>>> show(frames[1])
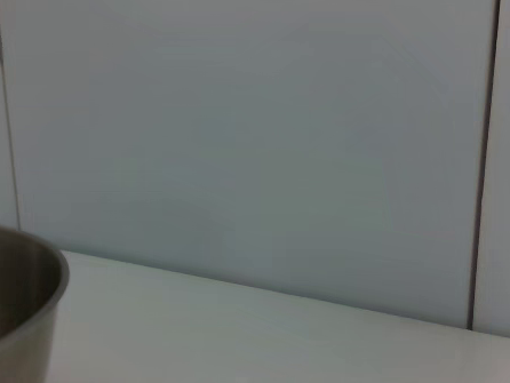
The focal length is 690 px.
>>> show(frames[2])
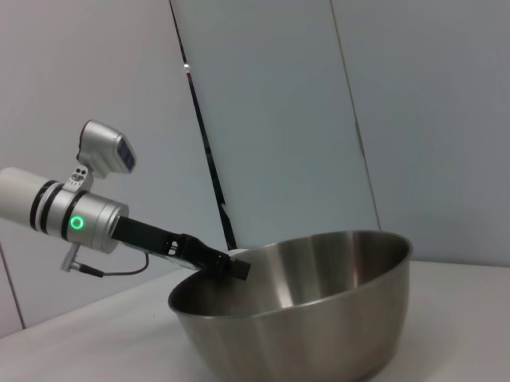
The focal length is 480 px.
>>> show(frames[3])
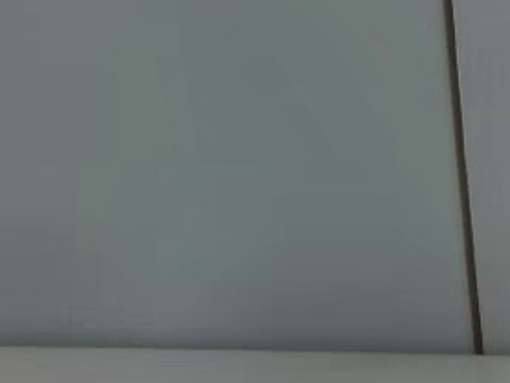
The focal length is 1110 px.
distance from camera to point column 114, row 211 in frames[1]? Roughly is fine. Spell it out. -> Five hundred sixty-nine millimetres
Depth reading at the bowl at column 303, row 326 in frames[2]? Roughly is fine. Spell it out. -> Three hundred forty-six millimetres
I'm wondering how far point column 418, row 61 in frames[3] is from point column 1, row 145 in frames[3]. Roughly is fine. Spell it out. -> One hundred ninety-three millimetres
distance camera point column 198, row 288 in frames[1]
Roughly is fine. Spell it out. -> Five hundred nineteen millimetres
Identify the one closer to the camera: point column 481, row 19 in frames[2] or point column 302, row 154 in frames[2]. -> Point column 481, row 19 in frames[2]
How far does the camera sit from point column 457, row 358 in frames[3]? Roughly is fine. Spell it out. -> Four hundred fifty-three millimetres
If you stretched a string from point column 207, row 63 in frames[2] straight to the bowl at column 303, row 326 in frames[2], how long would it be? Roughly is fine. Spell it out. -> Six hundred ninety-nine millimetres
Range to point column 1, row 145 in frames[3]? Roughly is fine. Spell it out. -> Four hundred ninety-seven millimetres
